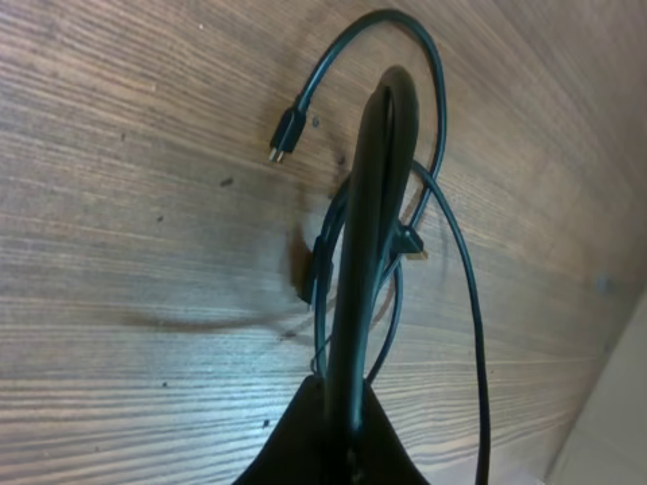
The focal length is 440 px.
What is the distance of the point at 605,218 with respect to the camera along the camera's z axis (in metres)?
0.54

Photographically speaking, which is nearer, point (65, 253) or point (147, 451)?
point (65, 253)

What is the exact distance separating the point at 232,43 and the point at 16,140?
0.09 meters

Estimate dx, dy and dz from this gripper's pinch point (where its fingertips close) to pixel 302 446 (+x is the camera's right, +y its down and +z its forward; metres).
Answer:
(-0.006, -0.004, -0.032)

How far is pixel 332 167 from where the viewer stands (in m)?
0.25

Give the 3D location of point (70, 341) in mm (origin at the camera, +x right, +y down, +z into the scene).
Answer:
(-115, 45, 201)

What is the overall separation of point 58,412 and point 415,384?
0.29 m

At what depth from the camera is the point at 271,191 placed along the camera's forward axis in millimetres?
235

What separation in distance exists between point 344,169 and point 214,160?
81mm

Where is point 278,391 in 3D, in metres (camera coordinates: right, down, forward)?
(-0.030, 0.100, 0.294)

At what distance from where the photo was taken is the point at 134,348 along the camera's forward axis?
0.22 m

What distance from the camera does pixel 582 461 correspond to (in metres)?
0.81

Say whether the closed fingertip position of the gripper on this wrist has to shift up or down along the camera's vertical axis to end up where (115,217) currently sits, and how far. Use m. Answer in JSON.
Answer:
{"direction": "up", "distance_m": 0.045}

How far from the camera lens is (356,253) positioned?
7.7 centimetres

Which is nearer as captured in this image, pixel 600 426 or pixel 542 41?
pixel 542 41

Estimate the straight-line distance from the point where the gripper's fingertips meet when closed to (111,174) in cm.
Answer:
14.4

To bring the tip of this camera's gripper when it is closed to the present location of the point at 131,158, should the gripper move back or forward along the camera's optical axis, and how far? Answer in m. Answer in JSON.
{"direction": "forward", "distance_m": 0.094}

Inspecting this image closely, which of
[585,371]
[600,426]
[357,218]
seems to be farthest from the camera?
[600,426]

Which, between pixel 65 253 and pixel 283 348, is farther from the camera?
pixel 283 348

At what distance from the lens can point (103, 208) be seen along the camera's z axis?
0.19 metres

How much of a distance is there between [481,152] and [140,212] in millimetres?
251

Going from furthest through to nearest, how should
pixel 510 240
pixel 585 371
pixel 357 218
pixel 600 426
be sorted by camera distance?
pixel 600 426
pixel 585 371
pixel 510 240
pixel 357 218

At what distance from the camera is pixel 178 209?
0.685 ft

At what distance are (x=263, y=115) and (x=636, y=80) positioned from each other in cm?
44.3

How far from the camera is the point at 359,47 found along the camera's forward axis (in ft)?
0.77

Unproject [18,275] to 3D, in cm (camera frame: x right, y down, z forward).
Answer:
(-12.3, 1.3, 18.0)

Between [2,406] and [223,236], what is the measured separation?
0.12m
